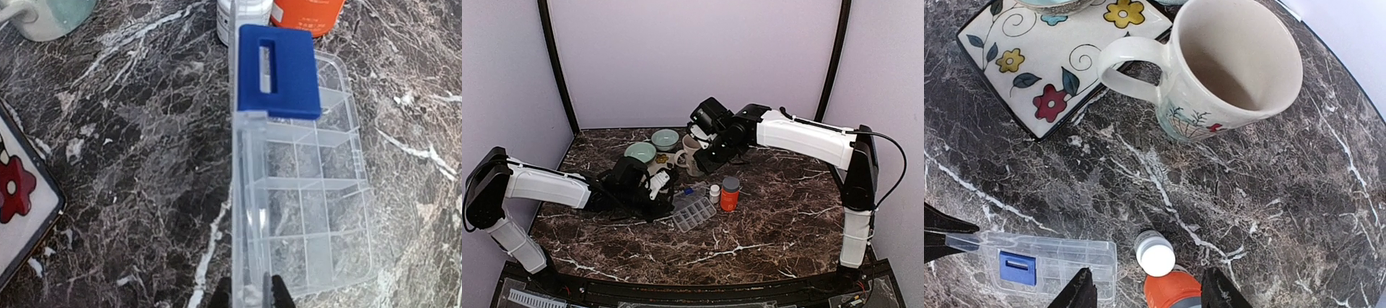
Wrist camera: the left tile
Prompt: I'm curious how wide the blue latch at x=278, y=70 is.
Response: Approx. 1.9 cm.

